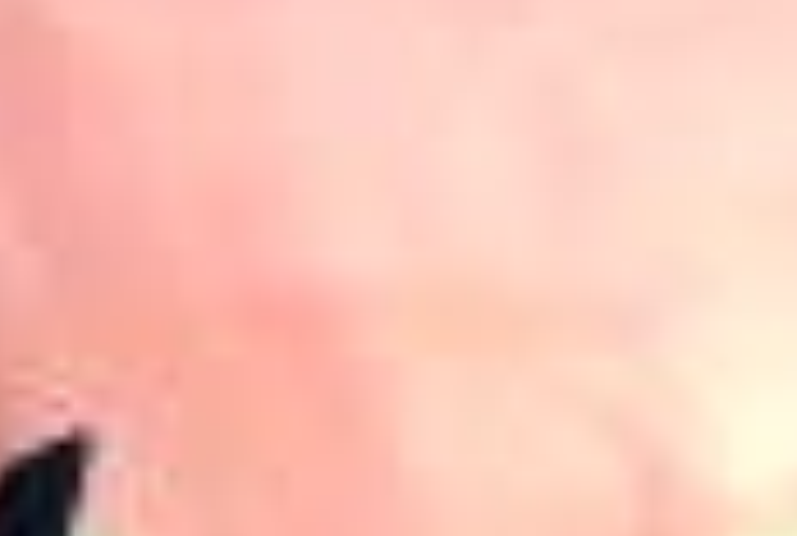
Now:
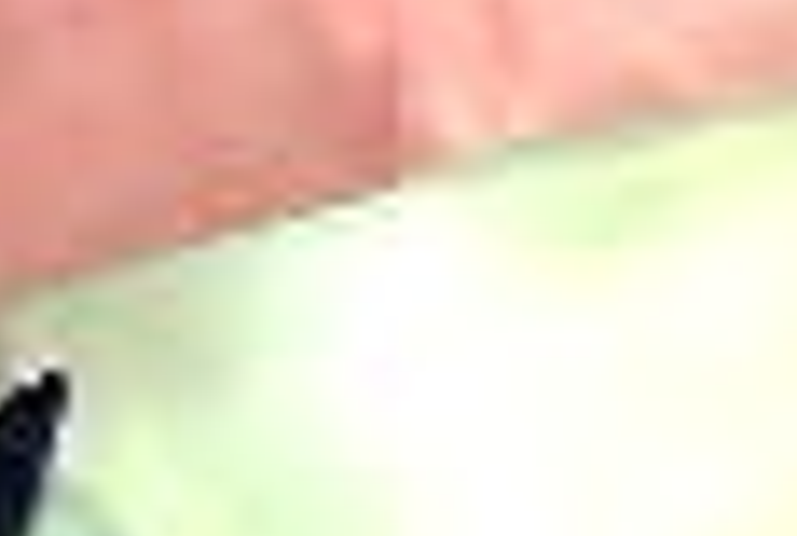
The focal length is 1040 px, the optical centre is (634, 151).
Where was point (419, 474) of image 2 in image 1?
out of view
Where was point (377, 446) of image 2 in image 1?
out of view
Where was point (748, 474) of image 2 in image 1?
out of view
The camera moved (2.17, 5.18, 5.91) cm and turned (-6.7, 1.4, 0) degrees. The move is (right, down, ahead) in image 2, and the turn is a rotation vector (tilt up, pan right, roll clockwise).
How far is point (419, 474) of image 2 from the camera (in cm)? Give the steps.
Same point in image 1: out of view, so can't triangulate
Depth by eye ≈ 16.3 cm
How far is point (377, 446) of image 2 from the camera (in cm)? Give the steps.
Same point in image 1: out of view, so can't triangulate
Depth by eye ≈ 16.0 cm
